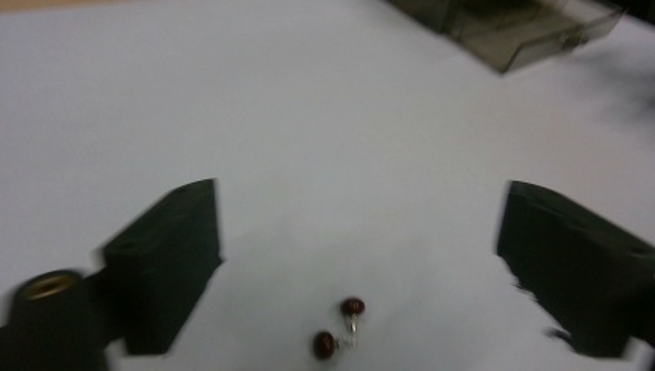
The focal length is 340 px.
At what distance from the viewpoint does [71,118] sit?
220 mm

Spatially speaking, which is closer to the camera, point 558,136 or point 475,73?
point 558,136

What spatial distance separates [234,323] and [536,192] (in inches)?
5.13

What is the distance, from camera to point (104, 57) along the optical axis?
266 millimetres

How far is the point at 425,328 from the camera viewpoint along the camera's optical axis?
0.521ft

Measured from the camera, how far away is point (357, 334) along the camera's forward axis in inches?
6.05

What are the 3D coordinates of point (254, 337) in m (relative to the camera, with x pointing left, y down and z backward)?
(0.032, 0.067, -0.147)

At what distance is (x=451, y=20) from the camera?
1.167 feet

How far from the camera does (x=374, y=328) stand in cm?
15.6

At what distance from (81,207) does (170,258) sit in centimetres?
14.9

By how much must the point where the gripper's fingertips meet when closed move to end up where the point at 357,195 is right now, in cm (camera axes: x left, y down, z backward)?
(-0.9, -0.2, -9.1)

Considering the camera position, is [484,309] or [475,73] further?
[475,73]

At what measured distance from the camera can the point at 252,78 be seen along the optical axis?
10.66 inches

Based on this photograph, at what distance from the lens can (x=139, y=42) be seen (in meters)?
0.286

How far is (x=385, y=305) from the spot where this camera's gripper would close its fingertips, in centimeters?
7.4

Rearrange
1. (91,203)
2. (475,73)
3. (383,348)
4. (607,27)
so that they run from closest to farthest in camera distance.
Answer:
(383,348) → (91,203) → (475,73) → (607,27)

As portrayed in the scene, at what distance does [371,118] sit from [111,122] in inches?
7.08

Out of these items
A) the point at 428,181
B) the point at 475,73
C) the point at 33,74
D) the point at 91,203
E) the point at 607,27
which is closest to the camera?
the point at 91,203

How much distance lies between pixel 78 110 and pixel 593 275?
28.1 centimetres

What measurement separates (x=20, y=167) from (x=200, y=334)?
14.8cm

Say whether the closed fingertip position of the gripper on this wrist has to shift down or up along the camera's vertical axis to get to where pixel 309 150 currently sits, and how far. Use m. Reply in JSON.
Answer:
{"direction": "up", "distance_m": 0.031}

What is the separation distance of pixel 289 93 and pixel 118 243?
0.217 metres

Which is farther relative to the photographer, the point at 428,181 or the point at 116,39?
the point at 116,39

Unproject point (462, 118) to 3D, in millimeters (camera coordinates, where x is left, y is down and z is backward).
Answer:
(-109, -54, -269)

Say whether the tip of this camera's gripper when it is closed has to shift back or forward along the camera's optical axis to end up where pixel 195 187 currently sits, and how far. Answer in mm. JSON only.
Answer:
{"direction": "back", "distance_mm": 26}

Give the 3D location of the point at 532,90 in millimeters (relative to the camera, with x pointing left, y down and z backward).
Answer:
(-191, -89, -311)

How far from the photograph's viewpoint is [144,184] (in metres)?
0.192
